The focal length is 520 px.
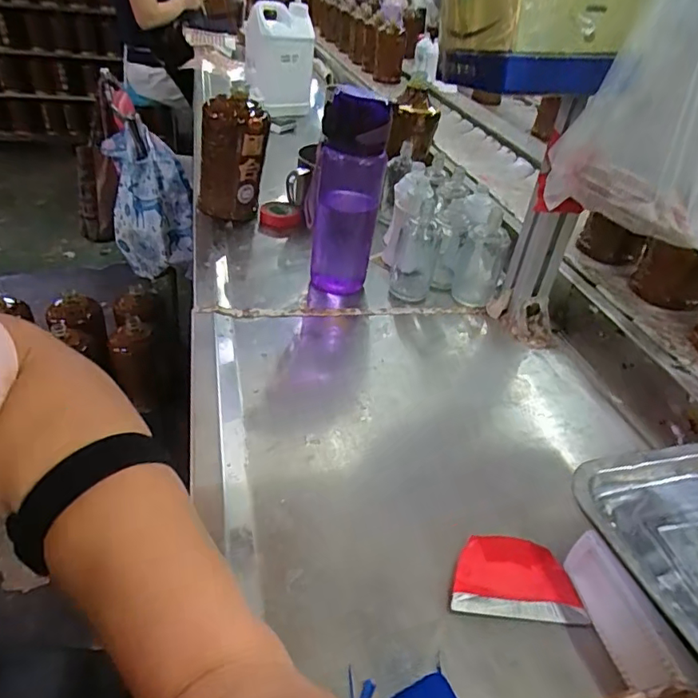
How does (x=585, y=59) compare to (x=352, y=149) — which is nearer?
(x=585, y=59)

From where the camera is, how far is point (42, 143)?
2.261 metres

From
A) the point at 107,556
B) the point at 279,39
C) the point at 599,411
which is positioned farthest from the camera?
the point at 279,39

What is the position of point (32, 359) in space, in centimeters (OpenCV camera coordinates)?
(-17.2, 0.6, 28.2)

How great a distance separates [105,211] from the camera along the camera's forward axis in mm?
1100

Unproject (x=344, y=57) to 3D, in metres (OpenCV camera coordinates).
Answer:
(-0.014, -0.921, 1.645)

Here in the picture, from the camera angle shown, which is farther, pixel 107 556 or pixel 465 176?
pixel 465 176

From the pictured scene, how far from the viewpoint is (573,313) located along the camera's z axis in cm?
65.7

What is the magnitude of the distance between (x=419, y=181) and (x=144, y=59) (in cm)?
174.9

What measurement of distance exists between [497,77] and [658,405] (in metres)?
0.369

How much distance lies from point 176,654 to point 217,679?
0.80 inches

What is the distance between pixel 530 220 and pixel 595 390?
20.4 cm

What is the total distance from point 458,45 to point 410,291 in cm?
29.2

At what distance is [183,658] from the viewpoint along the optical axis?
0.207m

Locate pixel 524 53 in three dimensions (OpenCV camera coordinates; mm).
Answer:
(137, -230, 405)

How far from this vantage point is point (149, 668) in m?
0.206

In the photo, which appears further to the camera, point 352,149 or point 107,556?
point 352,149

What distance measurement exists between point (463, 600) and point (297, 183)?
24.14 inches

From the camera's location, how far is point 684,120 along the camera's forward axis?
0.407 metres

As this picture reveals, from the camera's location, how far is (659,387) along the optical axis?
547 millimetres

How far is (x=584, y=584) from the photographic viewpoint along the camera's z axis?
0.356 meters

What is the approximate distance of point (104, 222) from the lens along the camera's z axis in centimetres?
115.3

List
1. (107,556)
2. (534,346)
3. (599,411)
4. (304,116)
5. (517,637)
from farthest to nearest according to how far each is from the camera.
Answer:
(304,116)
(534,346)
(599,411)
(517,637)
(107,556)
